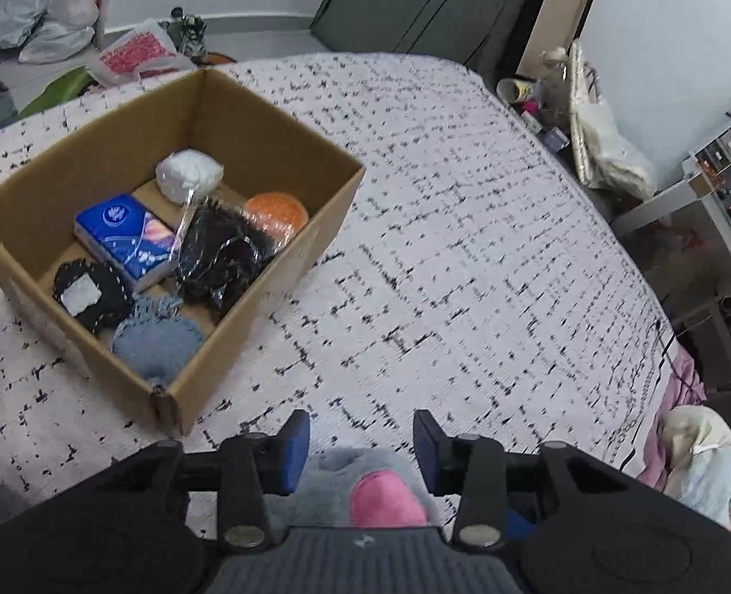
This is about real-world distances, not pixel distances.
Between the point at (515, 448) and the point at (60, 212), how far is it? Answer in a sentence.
The segment joining the point at (60, 212) and the point at (515, 448) has a length of 38.6 centimetres.
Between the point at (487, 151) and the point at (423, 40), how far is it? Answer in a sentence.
The segment joining the point at (423, 40) and the point at (487, 151) has a length of 94.9 centimetres.
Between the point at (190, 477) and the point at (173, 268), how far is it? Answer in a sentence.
The segment joining the point at (173, 268) and the point at (190, 477) has a length of 19.9 centimetres.
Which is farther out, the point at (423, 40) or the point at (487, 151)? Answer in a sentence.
Depth comparison of the point at (423, 40) and the point at (487, 151): the farther is the point at (423, 40).
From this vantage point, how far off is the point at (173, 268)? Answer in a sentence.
Seen from the camera, the point at (173, 268) lies at a depth of 24.9 centimetres.
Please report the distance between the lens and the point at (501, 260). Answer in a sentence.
The point at (501, 260) appears at a camera distance of 41.5 centimetres.
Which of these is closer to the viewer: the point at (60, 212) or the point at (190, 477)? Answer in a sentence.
For the point at (60, 212) versus the point at (190, 477), closer to the camera is the point at (190, 477).
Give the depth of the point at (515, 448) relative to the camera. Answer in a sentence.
Looking through the camera, the point at (515, 448) is about 30.6 centimetres away.
